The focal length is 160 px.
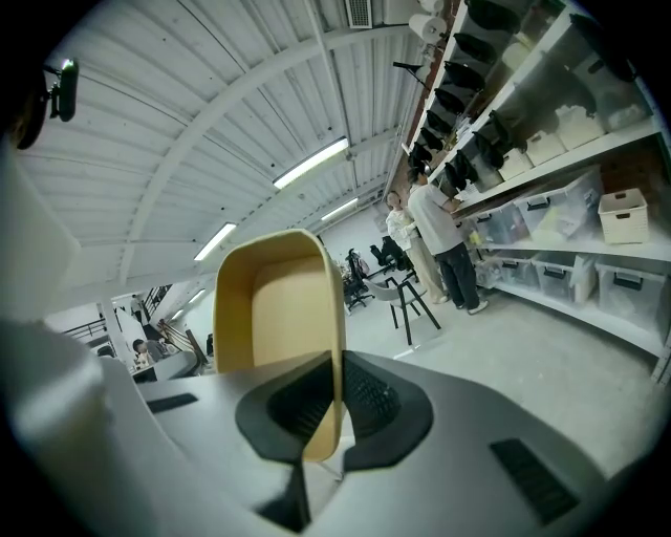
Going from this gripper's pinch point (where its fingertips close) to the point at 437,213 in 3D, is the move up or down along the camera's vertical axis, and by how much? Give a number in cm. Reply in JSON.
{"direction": "up", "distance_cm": 60.0}

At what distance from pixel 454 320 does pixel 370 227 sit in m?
4.019

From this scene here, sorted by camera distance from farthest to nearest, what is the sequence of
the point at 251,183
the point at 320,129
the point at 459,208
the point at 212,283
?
the point at 212,283, the point at 251,183, the point at 320,129, the point at 459,208

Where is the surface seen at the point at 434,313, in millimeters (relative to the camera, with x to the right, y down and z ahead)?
(1234, 503, 1798)

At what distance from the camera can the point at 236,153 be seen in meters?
1.587

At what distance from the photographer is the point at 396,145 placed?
8.839 feet

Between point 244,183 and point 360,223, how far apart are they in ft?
11.777

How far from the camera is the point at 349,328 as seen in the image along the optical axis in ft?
9.021

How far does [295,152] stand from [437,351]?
3.228 m

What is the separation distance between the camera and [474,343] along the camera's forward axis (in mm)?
1018

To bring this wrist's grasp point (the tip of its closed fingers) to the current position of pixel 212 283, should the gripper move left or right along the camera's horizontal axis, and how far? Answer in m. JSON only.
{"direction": "left", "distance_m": 3.957}

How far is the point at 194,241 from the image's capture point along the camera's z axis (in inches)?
106.65

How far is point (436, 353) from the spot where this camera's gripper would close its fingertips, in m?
1.546

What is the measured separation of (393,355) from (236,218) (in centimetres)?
372.2

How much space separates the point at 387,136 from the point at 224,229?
11.529ft

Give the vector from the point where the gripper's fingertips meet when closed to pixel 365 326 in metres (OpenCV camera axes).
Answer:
(0.470, 0.820, 2.393)

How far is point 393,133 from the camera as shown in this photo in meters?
2.459

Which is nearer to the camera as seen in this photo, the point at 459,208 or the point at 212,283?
the point at 459,208

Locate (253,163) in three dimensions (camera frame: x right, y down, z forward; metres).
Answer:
(-1.236, -1.627, 1.908)

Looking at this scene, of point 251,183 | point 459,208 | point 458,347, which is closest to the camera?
point 458,347

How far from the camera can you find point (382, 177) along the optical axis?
4478 millimetres

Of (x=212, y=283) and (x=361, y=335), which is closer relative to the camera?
(x=361, y=335)

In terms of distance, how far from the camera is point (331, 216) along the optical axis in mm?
5032

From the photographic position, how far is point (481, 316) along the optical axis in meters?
1.228

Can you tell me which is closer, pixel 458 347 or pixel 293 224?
pixel 458 347

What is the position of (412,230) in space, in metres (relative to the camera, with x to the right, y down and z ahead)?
(0.933, -0.533, 1.819)

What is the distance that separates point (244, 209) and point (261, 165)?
115.3 cm
